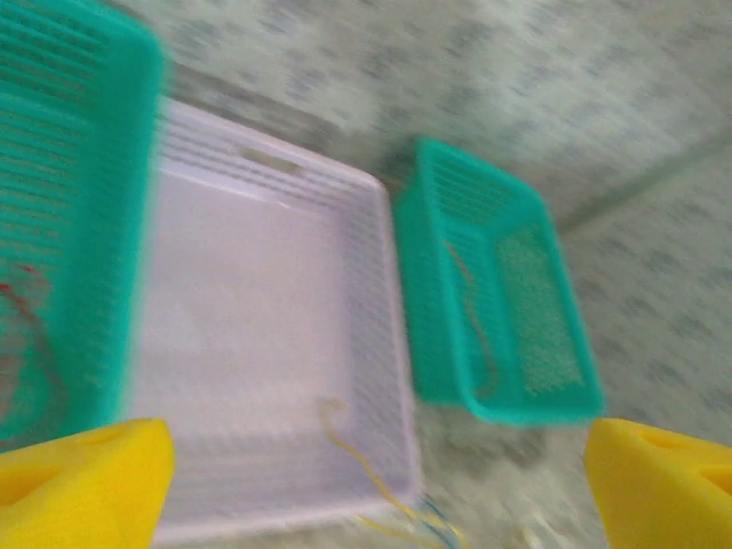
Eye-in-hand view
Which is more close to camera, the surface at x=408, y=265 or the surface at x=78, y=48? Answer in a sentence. The closer one is the surface at x=78, y=48.
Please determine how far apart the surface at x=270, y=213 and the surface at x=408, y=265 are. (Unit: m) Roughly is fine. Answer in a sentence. I'd say 0.19 m.
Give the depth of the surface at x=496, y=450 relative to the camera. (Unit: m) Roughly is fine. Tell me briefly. 0.57 m from the camera.
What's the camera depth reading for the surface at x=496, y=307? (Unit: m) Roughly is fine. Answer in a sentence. Its depth is about 0.69 m.
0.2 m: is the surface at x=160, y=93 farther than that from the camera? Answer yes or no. Yes
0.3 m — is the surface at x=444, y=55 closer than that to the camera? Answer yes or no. No
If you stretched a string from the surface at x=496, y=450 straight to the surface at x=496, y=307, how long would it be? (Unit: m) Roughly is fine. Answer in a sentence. That's roughly 0.21 m.
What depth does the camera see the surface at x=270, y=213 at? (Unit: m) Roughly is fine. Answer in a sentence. That's 0.50 m.
